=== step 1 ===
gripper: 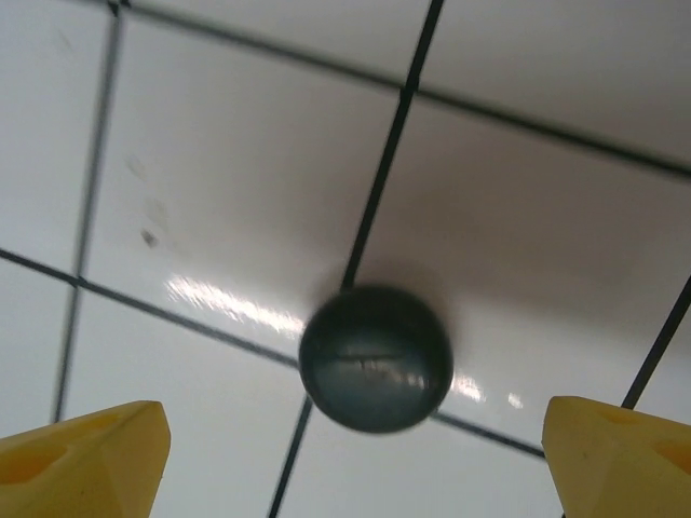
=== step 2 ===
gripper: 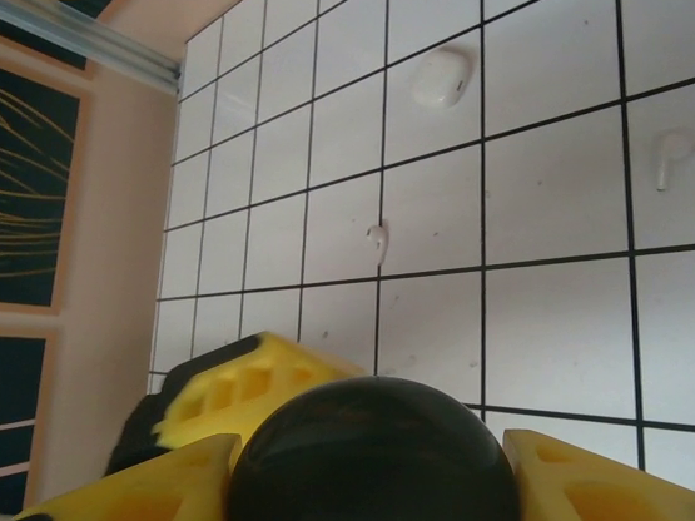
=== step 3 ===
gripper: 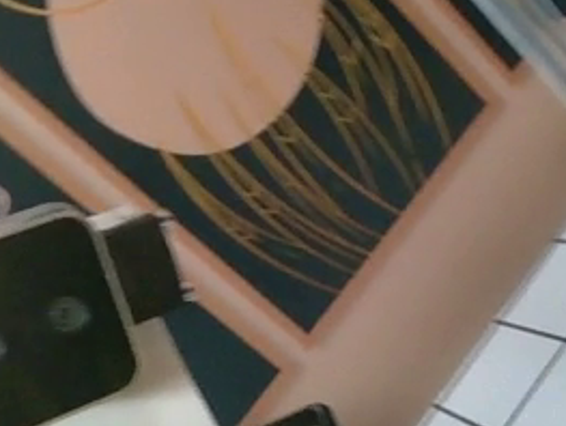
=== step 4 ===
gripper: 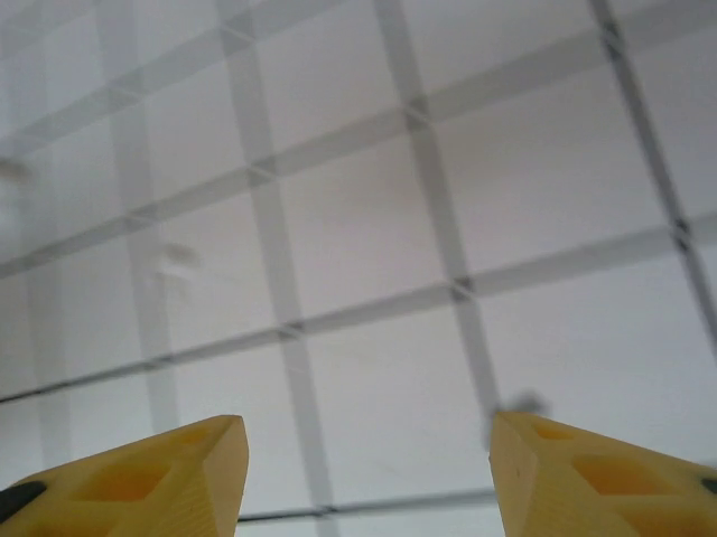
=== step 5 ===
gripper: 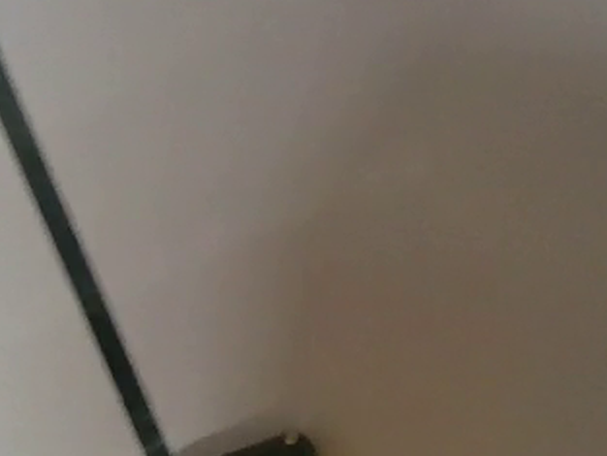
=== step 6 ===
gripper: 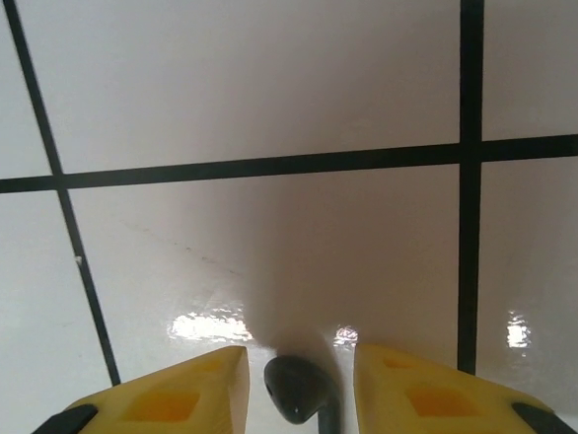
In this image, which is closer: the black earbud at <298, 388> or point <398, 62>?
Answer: point <398, 62>
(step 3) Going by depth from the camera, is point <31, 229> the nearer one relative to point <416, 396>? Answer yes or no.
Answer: yes
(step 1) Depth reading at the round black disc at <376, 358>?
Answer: 131 millimeters
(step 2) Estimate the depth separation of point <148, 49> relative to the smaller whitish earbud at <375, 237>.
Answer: 366 millimeters
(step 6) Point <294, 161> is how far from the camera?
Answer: 84 millimeters
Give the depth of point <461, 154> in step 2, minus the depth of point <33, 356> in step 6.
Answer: 266 millimeters
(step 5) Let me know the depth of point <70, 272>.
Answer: 91 millimeters
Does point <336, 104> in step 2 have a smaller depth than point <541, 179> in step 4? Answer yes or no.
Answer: no
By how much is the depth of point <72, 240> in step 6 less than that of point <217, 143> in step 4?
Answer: 180 millimeters
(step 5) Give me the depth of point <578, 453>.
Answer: 80 millimeters
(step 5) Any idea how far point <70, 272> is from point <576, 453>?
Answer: 61 millimeters
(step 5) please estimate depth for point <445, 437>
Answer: 83 millimeters
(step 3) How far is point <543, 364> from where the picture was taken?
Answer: 708 millimeters
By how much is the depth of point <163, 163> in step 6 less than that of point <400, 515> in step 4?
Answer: 131 millimeters
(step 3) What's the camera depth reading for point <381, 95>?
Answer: 854 millimeters
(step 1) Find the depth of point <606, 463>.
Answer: 71 millimeters
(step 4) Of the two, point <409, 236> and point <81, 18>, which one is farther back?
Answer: point <81, 18>
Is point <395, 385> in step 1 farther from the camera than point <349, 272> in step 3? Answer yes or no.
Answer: no
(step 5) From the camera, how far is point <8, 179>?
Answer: 91 millimeters
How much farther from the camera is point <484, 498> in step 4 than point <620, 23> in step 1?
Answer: 96 millimeters
